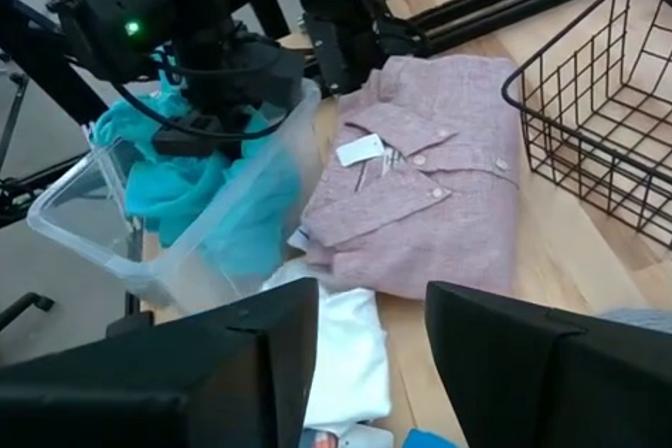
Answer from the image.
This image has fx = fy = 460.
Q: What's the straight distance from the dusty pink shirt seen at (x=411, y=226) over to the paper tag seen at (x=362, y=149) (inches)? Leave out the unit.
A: 4.7
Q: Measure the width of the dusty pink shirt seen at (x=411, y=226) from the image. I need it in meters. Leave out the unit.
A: 0.197
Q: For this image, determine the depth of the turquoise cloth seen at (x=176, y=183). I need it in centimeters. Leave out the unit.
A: 42.4
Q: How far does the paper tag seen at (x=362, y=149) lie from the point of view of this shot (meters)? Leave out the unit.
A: 0.504
